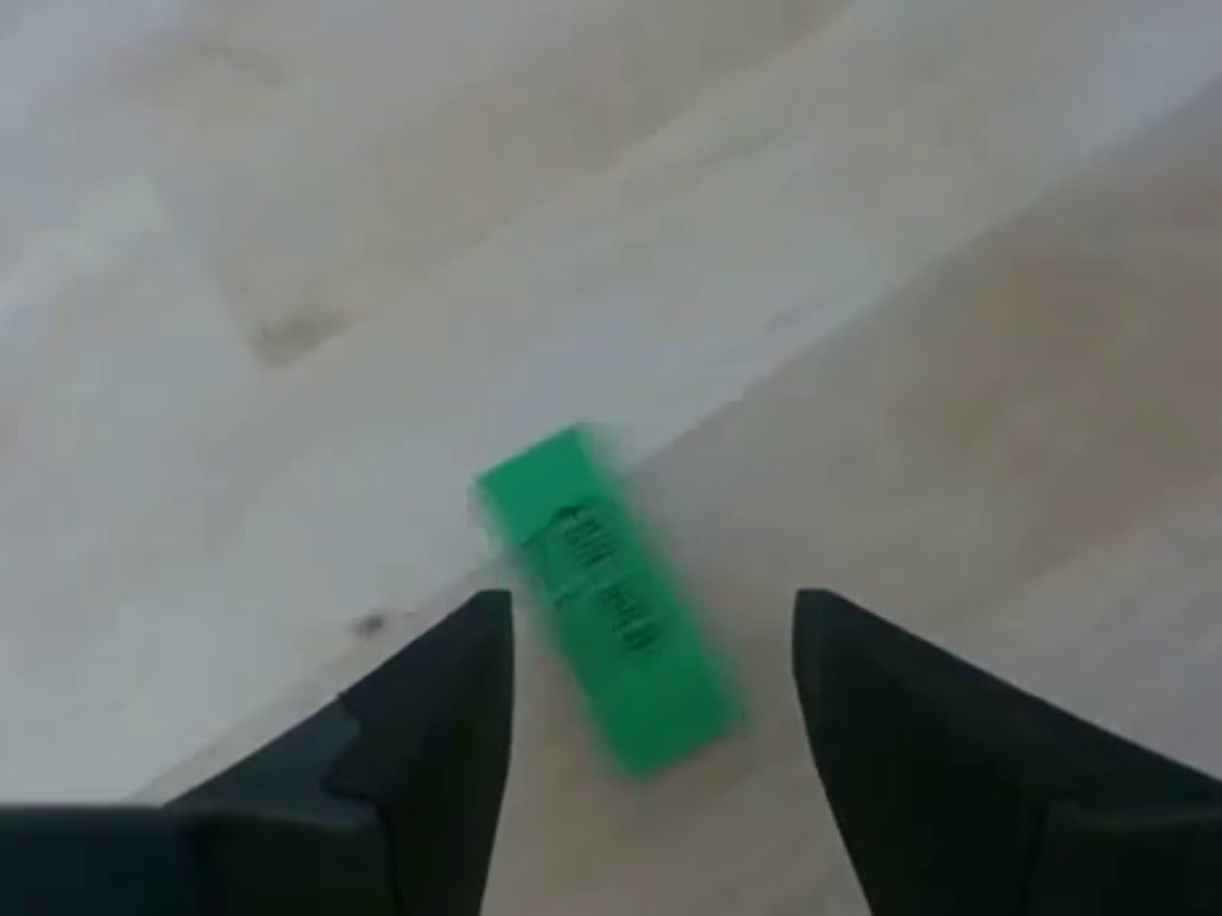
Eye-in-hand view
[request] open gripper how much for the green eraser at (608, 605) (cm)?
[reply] 1.9
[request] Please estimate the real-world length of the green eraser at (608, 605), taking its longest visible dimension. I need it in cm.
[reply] 5.0
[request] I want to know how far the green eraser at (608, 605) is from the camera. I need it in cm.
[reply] 12.3
